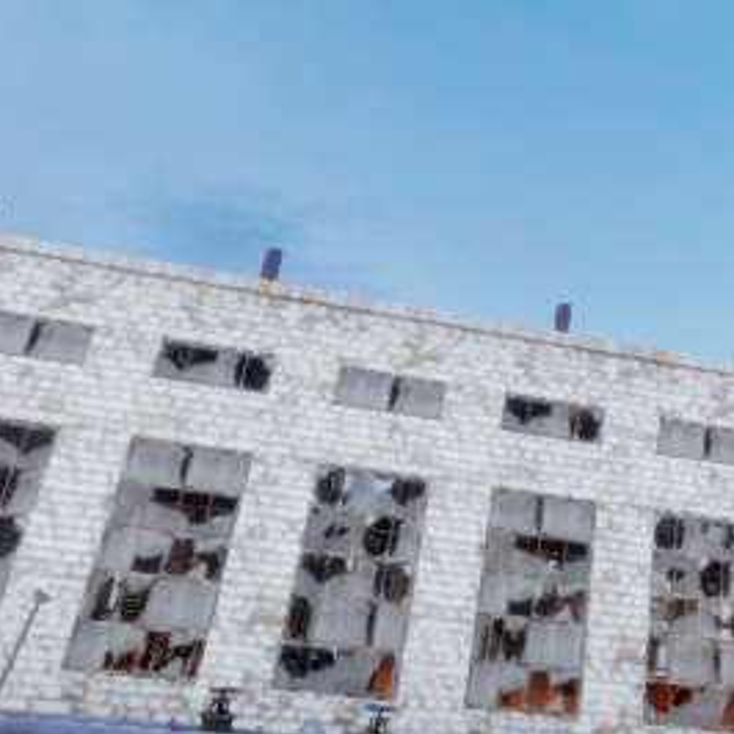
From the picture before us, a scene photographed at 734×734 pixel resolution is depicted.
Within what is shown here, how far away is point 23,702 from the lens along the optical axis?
22.6 meters

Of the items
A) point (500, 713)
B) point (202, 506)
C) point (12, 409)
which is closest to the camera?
point (500, 713)

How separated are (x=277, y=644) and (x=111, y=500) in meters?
5.19

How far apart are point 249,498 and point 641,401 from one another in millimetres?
10666

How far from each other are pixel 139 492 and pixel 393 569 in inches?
436

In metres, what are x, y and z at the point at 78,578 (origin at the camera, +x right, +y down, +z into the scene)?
(-6.14, 4.56, 23.27)

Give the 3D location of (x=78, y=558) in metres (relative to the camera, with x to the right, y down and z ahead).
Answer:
(-6.19, 4.16, 23.37)

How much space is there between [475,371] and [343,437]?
389 centimetres

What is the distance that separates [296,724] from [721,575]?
25.4m

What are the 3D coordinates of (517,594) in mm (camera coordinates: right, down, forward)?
(5055, 7145, 29325)

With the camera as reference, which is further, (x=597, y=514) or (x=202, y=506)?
(x=202, y=506)

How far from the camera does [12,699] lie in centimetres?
2267

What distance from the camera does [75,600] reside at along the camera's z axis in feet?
75.9

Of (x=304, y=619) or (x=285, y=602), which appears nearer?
(x=285, y=602)

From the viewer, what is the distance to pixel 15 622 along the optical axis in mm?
23027

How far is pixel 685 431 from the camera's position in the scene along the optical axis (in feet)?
103

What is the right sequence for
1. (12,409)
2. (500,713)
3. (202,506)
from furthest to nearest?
(202,506), (12,409), (500,713)

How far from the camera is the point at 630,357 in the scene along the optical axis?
81.2 ft

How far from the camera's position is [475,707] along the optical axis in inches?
899

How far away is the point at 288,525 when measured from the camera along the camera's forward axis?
23.6 meters

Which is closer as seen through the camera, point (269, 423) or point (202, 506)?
point (269, 423)

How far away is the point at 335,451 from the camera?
79.0ft

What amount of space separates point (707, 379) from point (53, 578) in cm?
1723
